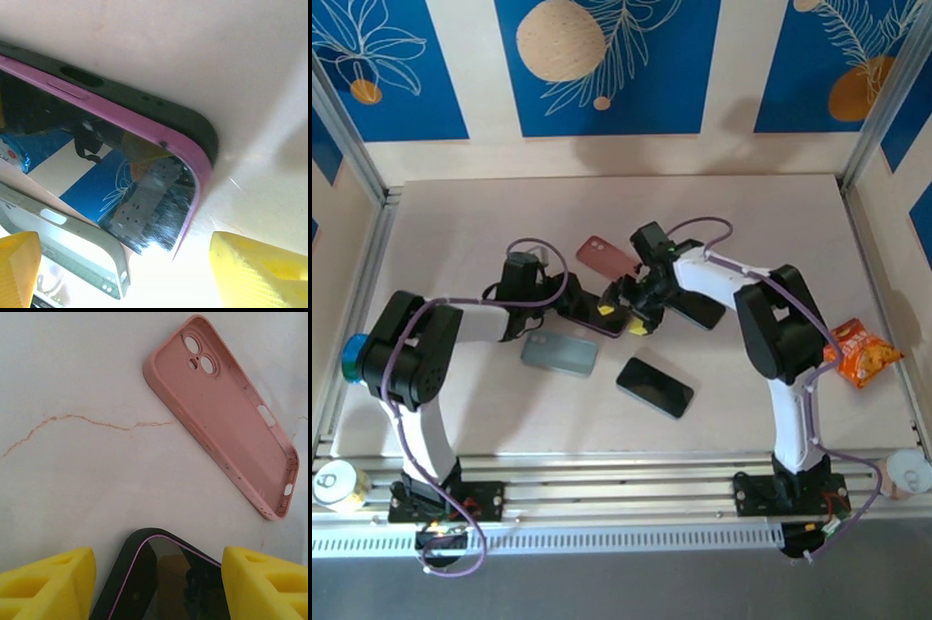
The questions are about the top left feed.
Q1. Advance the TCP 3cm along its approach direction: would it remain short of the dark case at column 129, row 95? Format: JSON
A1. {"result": false}

